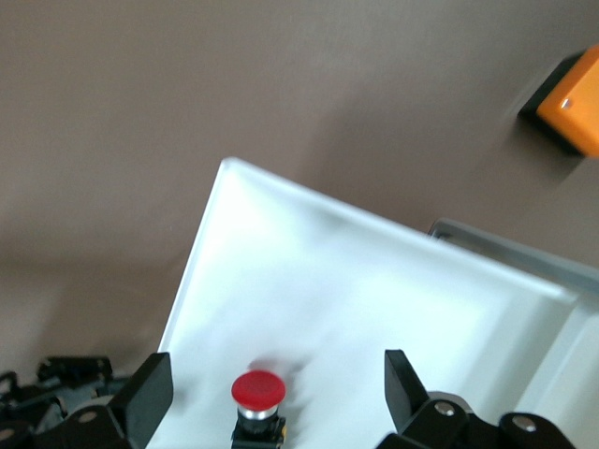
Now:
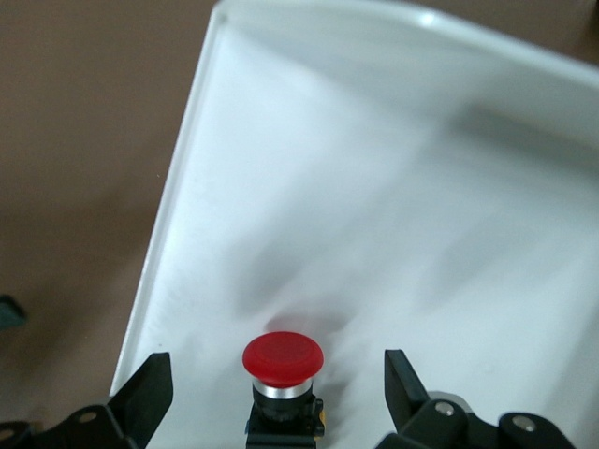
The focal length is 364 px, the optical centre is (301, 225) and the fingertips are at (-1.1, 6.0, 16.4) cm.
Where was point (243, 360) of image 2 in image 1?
[232, 390]
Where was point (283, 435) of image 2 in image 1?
[256, 442]
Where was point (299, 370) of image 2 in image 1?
[269, 399]
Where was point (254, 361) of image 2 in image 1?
[239, 391]
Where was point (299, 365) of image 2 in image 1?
[269, 395]
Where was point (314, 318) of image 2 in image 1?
[282, 362]
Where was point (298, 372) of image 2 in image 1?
[268, 400]
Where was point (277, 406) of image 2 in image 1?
[252, 423]
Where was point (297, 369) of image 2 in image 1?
[267, 397]
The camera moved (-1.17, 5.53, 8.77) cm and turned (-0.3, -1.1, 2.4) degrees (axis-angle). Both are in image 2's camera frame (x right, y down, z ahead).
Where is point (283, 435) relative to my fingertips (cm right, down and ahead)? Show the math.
Match in image 1: (256, 442)
Lens distortion: small, but there's too little parallax to triangulate reliably
Depth ≈ 17.6 cm
Right of the camera = (x - centre x) × depth / focal length = (283 - 301) × 17.6 / 364 = -0.9 cm
Down from the camera = (y - centre y) × depth / focal length = (435 - 225) × 17.6 / 364 = 10.2 cm
From the fingertips = (right, down, depth) - fingertips = (-0.9, 10.2, 17.6) - (-1.1, 6.0, 16.4) = (0.2, 4.2, 1.2) cm
If I closed now, would that point be between the fingertips? no
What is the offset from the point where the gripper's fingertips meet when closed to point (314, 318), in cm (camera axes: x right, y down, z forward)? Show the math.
Match in image 1: (282, 362)
Lens distortion: small
Corrected for the turn = (282, 362) rotated by (0.3, 1.1, -2.4) degrees = (295, 360)
Shift in y = 360 - 318 = 42 px
Pixels from centre = 360 - 225 = 135 px
Depth = (focal length × move down - pixels from centre × move ahead) / shift = (364 × 5.53 - 135 × 8.77) / 42 = (2012.92 - 1183.95) / 42 = 828.97 / 42 = 19.7 cm
Right of the camera = (x - centre x) × depth / focal length = (314 - 301) × 19.7 / 364 = 0.7 cm
Down from the camera = (y - centre y) × depth / focal length = (318 - 225) × 19.7 / 364 = 5.0 cm
From the fingertips = (right, down, depth) - fingertips = (0.7, 5.0, 19.7) - (-1.1, 6.0, 16.4) = (1.8, -1.0, 3.3) cm
If I closed now, would that point be between the fingertips? no
